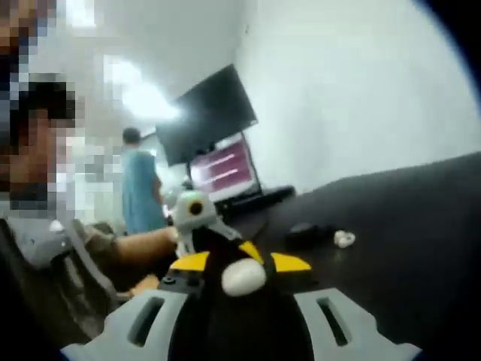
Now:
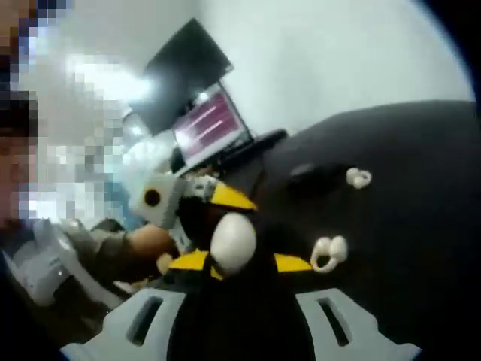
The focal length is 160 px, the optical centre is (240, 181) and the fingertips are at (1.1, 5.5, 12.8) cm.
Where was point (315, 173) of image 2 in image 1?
[310, 231]
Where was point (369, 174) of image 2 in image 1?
[353, 236]
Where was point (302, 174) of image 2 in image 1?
[299, 231]
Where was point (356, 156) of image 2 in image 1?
[348, 221]
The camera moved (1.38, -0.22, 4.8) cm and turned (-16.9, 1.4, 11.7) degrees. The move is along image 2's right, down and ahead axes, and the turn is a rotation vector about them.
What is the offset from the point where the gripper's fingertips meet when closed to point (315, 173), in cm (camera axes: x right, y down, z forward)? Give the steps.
Same point in image 1: (310, 231)
Lens distortion: small
Without the rotation = (310, 231) rotated by (16.9, -1.4, -11.7) degrees = (307, 168)
Parallax in x = 307 - 315 = -8 px, too small to triangulate
Depth by eye ≈ 20.0 cm
Right of the camera ≈ 10.1 cm
Down from the camera ≈ -1.1 cm
Offset = (right, down, depth) - fingertips = (10.1, -1.1, 20.0) - (1.1, 5.5, 12.8) = (9.0, -6.6, 7.2) cm
Would closing now pinch that exact spot? no
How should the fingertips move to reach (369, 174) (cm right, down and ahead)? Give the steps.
Same point in image 1: (353, 236)
Lens distortion: large, but it mostly cancels out here
Without the rotation = (353, 236) rotated by (16.9, -1.4, -11.7) degrees = (347, 165)
Parallax in x = 347 - 369 = -22 px
Pixels from centre = 347 - 240 = 107 px
Depth = (focal length · move right - pixels from centre · move ahead) / parallax = (160 · 1.38 - 107 · 4.8) / (-22) = (220.8 - 513.6) / (-22) = -292.8 / (-22) = 13.3 cm
Right of the camera ≈ 14.1 cm
Down from the camera ≈ -0.7 cm
Offset = (right, down, depth) - fingertips = (14.1, -0.7, 13.3) - (1.1, 5.5, 12.8) = (13.0, -6.2, 0.5) cm
Would closing now pinch that exact spot? no
